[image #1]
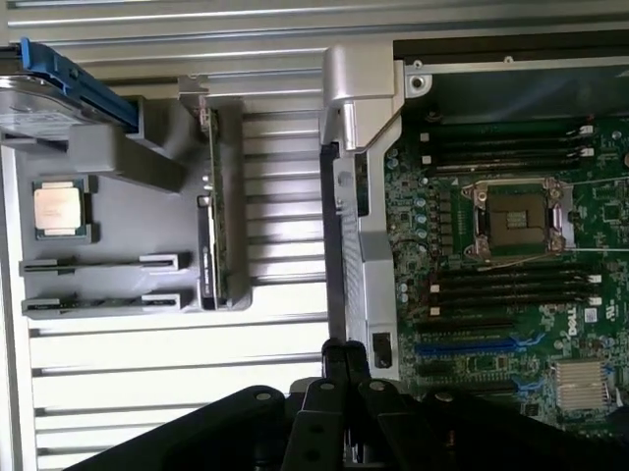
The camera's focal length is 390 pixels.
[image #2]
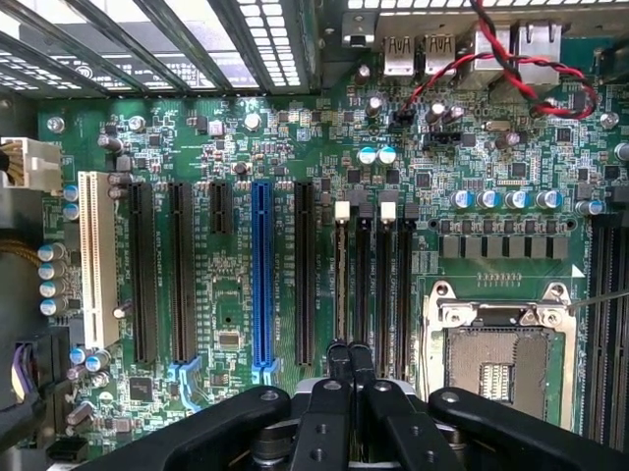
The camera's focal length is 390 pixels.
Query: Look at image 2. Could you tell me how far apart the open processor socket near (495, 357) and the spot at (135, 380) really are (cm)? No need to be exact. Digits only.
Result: 18
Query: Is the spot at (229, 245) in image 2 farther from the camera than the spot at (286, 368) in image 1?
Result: No.
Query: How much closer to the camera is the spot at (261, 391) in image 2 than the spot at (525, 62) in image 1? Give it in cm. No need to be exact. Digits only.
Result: 11
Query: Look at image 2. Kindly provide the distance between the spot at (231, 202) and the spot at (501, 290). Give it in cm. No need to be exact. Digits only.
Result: 14
